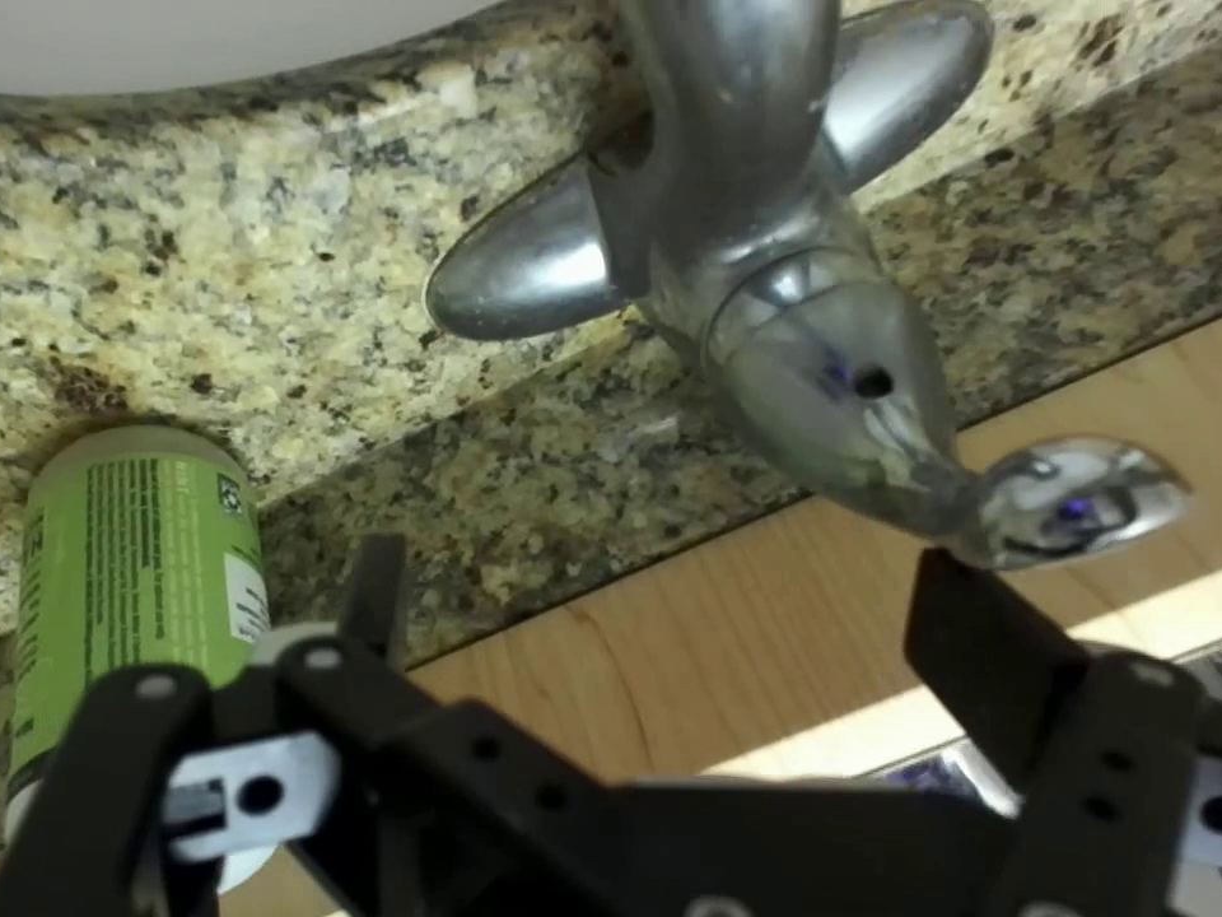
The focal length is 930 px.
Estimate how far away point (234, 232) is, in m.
0.23
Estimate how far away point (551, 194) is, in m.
0.24
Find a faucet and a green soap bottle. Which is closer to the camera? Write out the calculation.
Faucet: pixel (751, 217), depth ≈ 18.7 cm
Green soap bottle: pixel (127, 562), depth ≈ 23.7 cm
Comparison: 18.7 < 23.7
Answer: faucet
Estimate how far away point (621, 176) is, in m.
0.22
